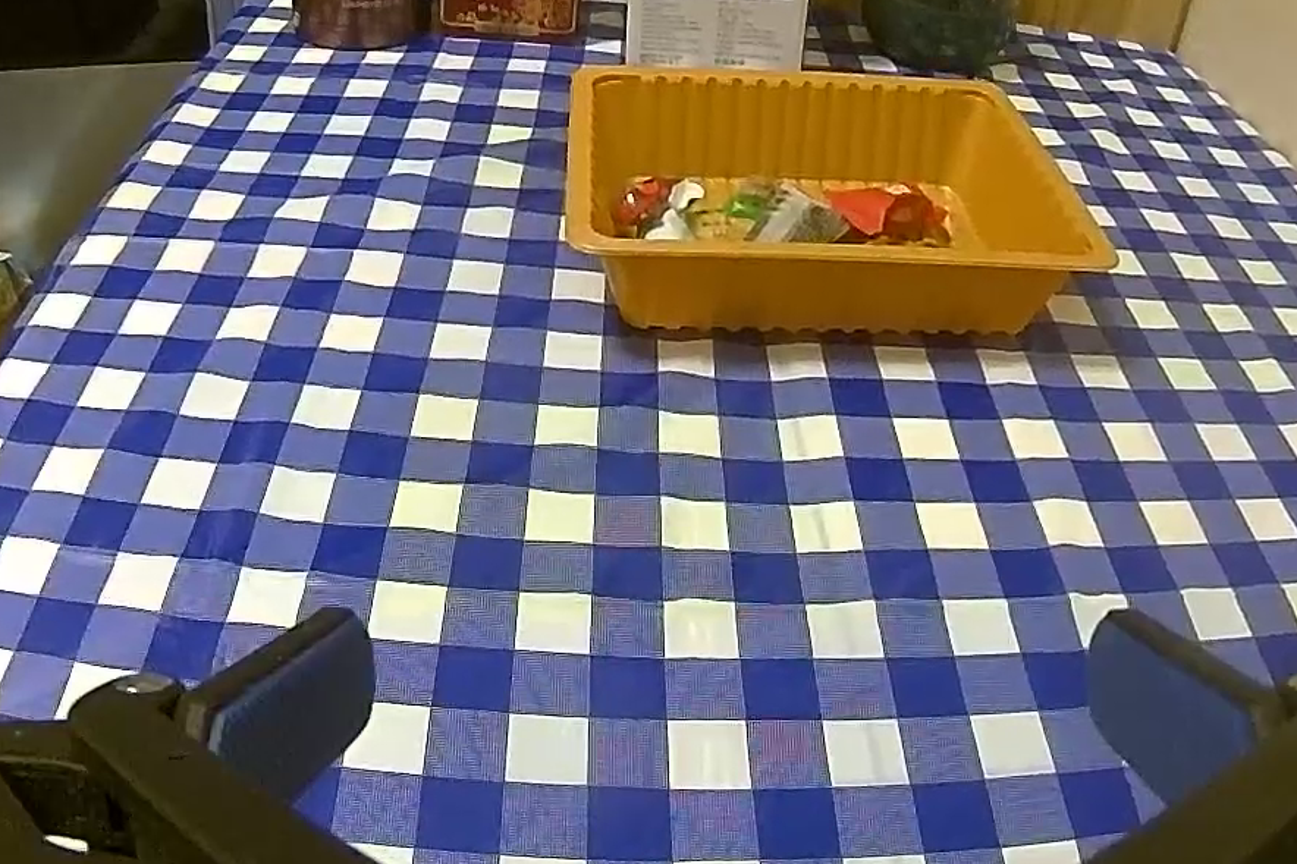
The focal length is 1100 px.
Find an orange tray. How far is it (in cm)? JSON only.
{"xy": [634, 122], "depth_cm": 67.0}
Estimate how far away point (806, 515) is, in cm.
46.6
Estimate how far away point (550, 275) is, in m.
0.587
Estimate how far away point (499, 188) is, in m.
0.650
